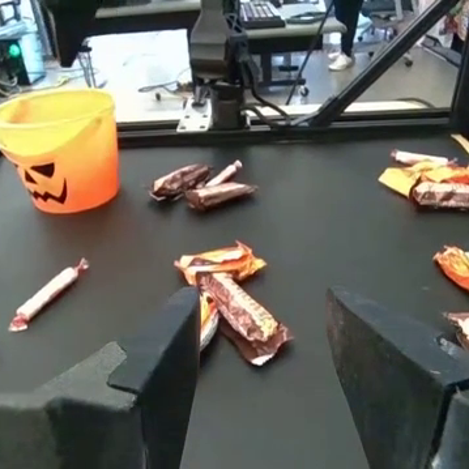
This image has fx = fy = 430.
the orange bucket width estimate (millimetres): 121
straight-line distance the orange-red packet at (463, 265) to the orange packet at (234, 260) (millimetres): 200
distance from camera to the orange packet at (234, 260) (millimetres): 385
